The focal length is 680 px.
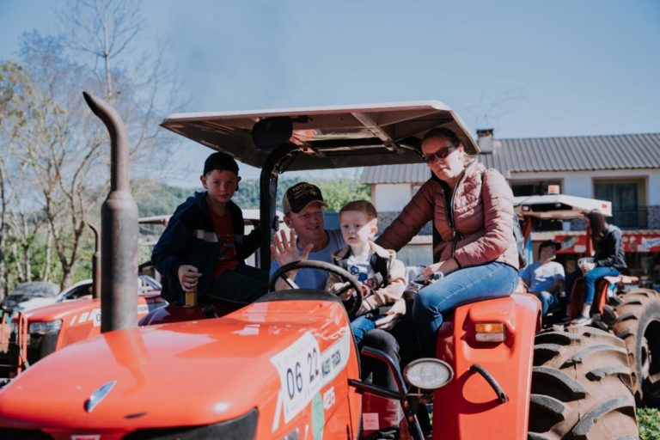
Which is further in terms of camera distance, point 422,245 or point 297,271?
point 422,245

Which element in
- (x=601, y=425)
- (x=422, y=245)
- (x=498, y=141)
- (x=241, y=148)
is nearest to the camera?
(x=601, y=425)

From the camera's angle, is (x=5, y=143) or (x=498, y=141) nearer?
(x=5, y=143)

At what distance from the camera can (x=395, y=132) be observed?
4141 millimetres

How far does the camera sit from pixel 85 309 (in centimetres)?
734

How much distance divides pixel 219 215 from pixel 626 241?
100ft

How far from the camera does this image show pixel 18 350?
23.7 ft

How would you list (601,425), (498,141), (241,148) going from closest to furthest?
1. (601,425)
2. (241,148)
3. (498,141)

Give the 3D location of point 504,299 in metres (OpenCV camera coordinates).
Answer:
(0.88, 0.40, 3.42)

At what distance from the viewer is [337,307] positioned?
9.12ft

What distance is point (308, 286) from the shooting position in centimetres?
354

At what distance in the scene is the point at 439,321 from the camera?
329 centimetres

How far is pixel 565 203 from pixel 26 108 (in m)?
16.3

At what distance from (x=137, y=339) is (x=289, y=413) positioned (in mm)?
594

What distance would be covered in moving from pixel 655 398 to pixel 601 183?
104 feet

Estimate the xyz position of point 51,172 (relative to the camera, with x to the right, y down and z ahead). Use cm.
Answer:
(-793, -136, 1944)

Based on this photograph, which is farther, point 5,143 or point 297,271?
point 5,143

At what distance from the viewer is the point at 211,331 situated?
7.73 ft

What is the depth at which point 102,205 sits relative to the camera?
8.38 ft

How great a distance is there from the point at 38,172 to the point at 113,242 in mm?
18742

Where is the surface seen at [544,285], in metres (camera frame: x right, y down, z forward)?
(2.83, 0.87, 9.01)

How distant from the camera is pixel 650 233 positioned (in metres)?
32.7

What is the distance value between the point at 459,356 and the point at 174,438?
168 centimetres
